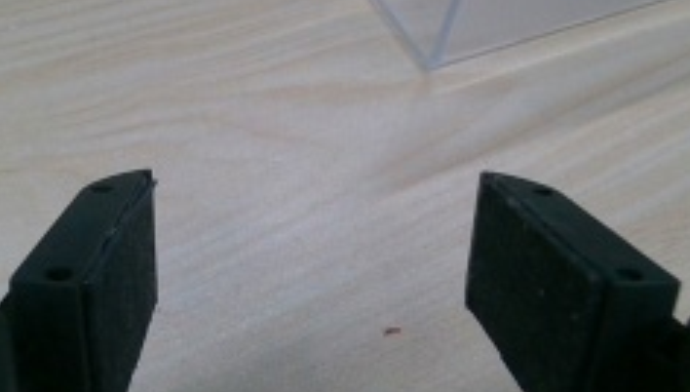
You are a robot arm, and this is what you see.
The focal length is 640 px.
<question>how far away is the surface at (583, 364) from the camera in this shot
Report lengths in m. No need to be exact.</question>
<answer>0.08 metres.</answer>
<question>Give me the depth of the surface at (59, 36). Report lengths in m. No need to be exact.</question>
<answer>0.17 metres.</answer>
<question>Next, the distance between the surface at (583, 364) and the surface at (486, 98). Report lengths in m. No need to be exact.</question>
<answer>0.11 metres.</answer>
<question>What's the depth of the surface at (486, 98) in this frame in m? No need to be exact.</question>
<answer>0.18 metres.</answer>
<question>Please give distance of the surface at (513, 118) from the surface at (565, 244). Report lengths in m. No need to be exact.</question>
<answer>0.10 metres.</answer>
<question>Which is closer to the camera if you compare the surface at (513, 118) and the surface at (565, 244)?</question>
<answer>The surface at (565, 244).</answer>
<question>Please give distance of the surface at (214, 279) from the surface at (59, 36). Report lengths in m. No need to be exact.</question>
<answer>0.09 metres.</answer>
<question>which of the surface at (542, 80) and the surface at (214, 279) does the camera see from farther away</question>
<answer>The surface at (542, 80).</answer>
